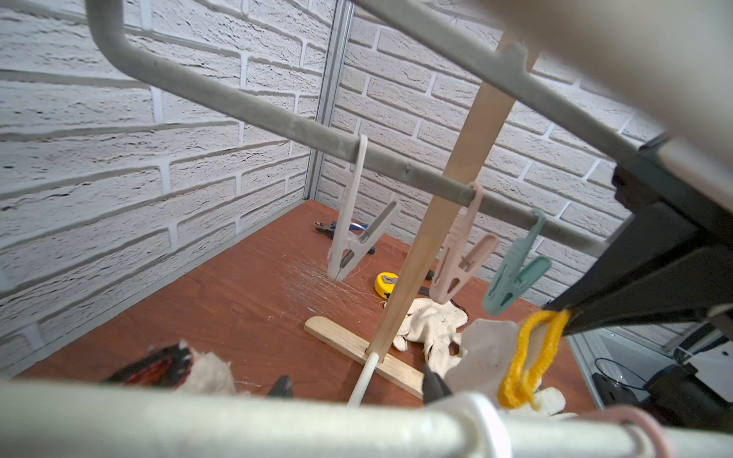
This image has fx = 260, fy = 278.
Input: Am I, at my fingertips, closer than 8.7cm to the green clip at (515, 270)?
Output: no
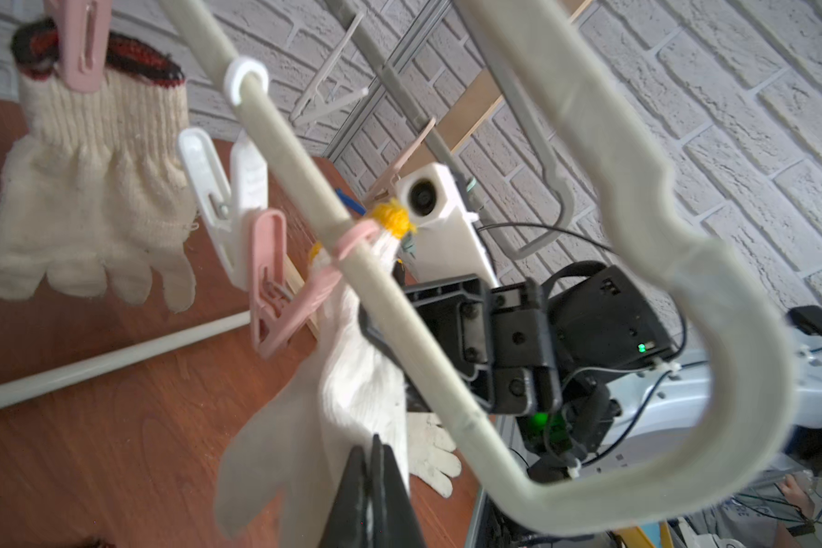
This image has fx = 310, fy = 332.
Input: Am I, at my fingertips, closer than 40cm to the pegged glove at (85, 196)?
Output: yes
